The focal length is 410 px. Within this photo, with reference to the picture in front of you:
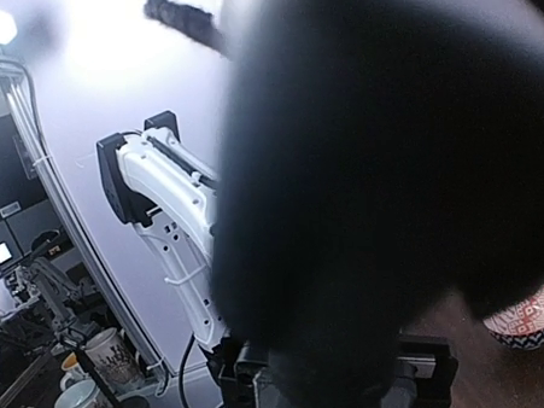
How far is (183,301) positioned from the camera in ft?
1.654

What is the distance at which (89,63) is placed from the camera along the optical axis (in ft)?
2.271

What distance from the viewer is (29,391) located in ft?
10.523

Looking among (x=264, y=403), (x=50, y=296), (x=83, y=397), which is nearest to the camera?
(x=264, y=403)

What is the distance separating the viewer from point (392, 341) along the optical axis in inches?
2.52

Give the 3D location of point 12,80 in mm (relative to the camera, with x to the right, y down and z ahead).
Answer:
(-522, -255, 688)

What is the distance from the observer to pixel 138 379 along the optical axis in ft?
2.710

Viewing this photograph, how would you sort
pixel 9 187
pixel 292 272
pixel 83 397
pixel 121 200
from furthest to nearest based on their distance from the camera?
pixel 9 187, pixel 83 397, pixel 121 200, pixel 292 272

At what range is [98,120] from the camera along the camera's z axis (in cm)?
71.5

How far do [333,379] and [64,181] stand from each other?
0.800 meters

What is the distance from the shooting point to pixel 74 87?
2.304ft

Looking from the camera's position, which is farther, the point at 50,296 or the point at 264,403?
the point at 50,296

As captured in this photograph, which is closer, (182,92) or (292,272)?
(292,272)

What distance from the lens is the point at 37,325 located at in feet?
12.240

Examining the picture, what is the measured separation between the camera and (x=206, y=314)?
1.640 ft

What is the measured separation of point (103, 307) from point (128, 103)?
693mm

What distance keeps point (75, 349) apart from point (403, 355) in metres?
0.702

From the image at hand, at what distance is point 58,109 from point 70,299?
0.818 meters

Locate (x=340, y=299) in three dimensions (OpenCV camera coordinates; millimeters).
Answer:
(10, 14, 59)

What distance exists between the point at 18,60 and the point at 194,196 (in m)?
0.628

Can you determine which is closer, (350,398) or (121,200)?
(350,398)

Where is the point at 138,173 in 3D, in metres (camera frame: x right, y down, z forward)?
(-0.134, -0.032, 0.395)

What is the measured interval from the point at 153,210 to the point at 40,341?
4.228m
